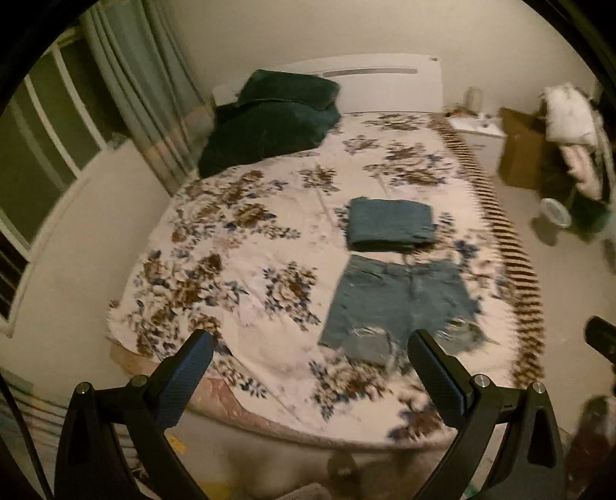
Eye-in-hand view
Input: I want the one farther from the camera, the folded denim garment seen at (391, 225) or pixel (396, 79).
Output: Pixel (396, 79)
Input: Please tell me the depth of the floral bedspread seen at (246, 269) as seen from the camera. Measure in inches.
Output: 31.8 inches
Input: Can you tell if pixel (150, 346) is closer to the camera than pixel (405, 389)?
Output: No
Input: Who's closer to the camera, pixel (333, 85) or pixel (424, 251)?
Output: Pixel (424, 251)
